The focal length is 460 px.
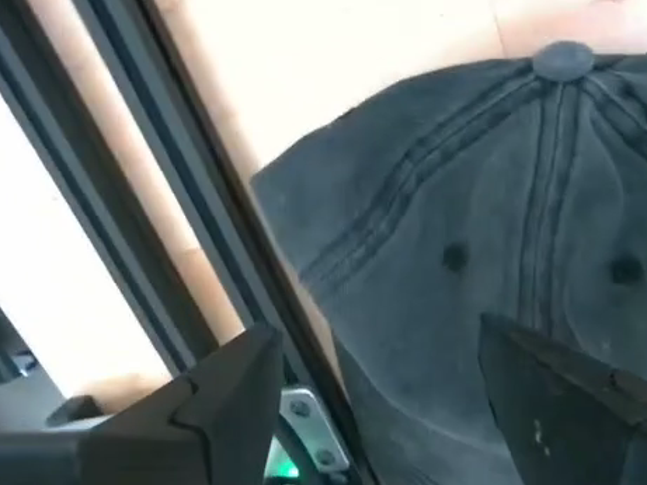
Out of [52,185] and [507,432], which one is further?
[52,185]

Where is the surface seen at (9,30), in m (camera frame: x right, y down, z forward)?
(-0.128, -0.086, 0.188)

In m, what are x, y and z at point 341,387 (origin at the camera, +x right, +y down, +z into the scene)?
(0.009, 0.074, 0.230)

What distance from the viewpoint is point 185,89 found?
0.190 m

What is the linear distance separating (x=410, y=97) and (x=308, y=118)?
0.183ft

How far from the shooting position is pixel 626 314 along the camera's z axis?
0.129 metres

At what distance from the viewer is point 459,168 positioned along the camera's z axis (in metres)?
0.139

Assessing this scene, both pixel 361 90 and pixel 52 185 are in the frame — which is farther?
pixel 52 185

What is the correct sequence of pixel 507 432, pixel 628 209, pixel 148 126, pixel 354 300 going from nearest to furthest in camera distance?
pixel 507 432 → pixel 628 209 → pixel 354 300 → pixel 148 126

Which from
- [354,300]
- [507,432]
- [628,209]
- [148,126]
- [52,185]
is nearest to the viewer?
[507,432]

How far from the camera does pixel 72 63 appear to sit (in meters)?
0.199

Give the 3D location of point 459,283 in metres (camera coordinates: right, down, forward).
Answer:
(0.044, 0.014, 0.147)

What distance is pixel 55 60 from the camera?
0.197m

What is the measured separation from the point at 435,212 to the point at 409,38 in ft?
0.216

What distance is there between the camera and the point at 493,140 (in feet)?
0.444

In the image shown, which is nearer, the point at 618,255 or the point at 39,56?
the point at 618,255

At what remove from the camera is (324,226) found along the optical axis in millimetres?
155

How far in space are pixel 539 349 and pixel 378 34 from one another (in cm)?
12.7

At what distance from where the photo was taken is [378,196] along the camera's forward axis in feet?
0.482

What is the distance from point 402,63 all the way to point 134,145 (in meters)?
0.123

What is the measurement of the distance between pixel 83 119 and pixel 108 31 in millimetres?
44

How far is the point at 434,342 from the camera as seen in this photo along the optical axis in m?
0.151

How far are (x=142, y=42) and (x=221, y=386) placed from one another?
155mm
